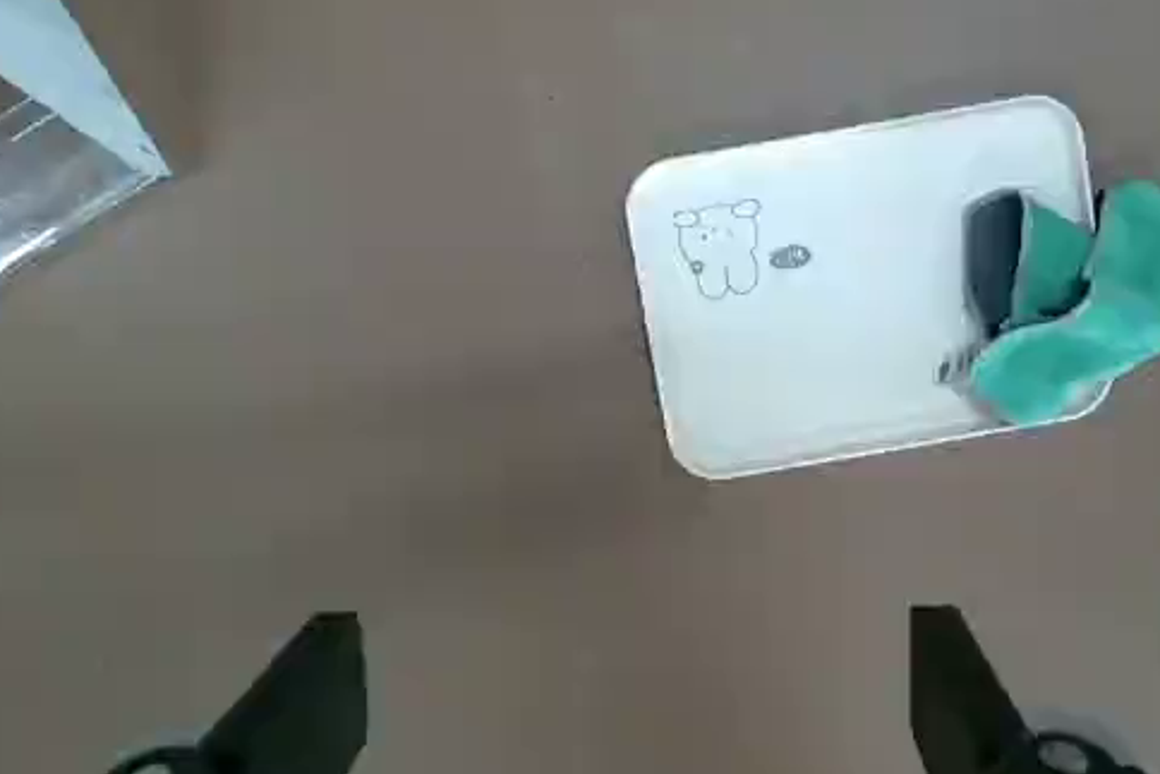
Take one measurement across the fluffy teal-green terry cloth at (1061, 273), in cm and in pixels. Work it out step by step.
Real span ~ 12.2 cm
Endpoints: (1024, 209), (1120, 372)
Span in the image = sqrt((1120 - 1024)**2 + (372 - 209)**2) = 189 px
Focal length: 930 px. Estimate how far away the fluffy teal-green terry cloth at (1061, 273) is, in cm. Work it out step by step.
Depth = focal length * real span / span in the image = 930 * 12.2 / 189 = 60.0 cm
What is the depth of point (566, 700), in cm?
66.4
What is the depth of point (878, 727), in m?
0.663
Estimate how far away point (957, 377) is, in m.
0.637
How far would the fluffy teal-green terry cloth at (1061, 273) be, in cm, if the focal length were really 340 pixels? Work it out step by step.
Depth = focal length * real span / span in the image = 340 * 12.2 / 189 = 21.9 cm
